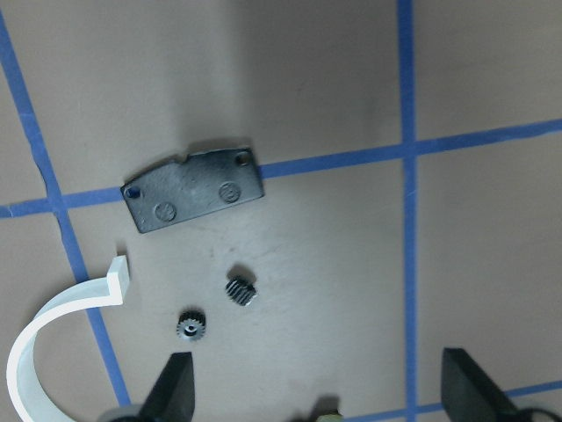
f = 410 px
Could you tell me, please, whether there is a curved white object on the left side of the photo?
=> Yes, there is a curved white object on the left.
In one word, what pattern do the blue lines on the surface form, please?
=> Grid
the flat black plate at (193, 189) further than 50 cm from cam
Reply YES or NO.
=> NO
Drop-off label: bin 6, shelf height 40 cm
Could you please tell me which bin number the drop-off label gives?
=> Bin 6
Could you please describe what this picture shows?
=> A flat dark part with round holes, two small dark ridged pieces and a curved white strip lie on a grey surface marked with blue lines, with dark gripper tips at the bottom edge.
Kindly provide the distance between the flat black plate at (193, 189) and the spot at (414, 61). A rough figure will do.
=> about 17 cm
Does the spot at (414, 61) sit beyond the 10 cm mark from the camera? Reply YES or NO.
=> YES
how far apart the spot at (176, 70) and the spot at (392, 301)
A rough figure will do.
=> about 24 cm
